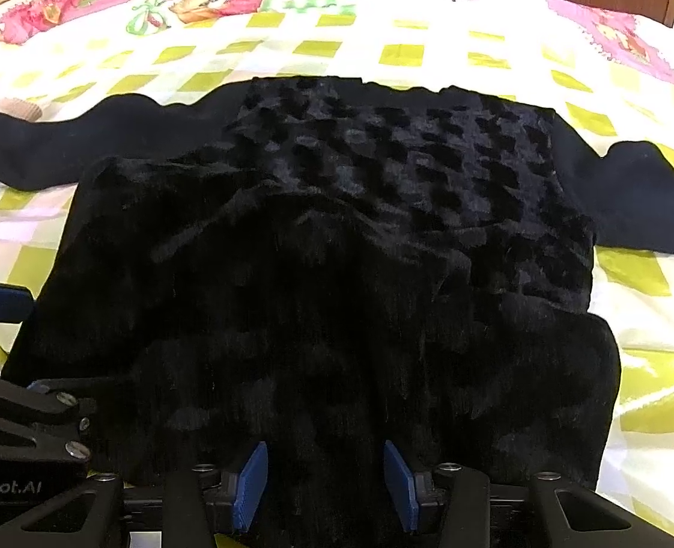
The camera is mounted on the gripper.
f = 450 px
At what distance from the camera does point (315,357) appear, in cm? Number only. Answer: 19.5
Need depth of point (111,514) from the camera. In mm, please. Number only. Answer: 64
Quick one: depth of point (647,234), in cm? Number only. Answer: 28.9
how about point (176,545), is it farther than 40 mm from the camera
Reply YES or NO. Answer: YES
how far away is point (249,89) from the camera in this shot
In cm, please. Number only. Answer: 43.8
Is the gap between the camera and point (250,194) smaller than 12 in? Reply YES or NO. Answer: YES
